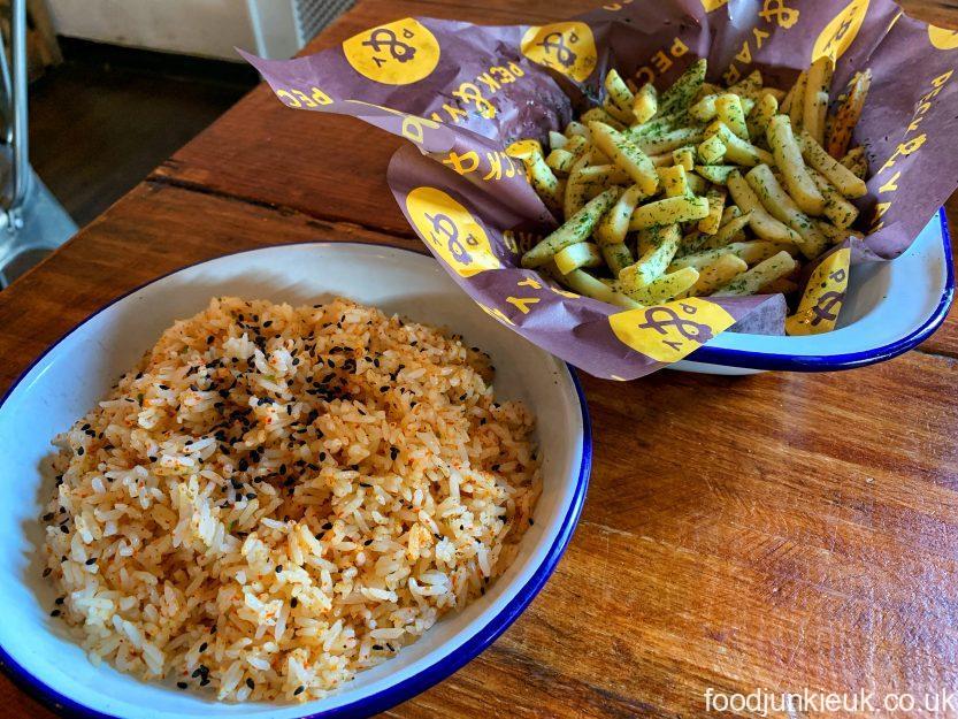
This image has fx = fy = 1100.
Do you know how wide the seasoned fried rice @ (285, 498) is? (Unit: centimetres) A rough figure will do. 15 cm
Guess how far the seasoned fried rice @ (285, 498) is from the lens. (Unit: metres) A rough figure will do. 0.32 m
